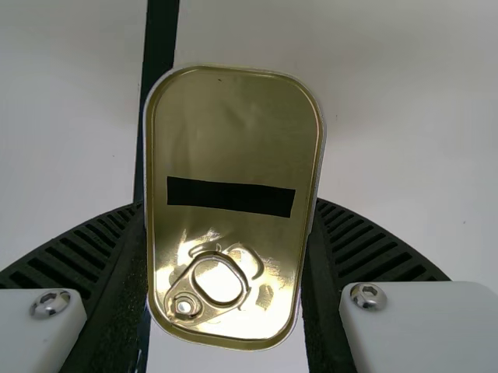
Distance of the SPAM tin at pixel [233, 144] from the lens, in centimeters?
9.3 cm or so.
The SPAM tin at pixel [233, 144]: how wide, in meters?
Somewhere near 0.054 m.
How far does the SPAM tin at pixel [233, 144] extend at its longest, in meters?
About 0.093 m.
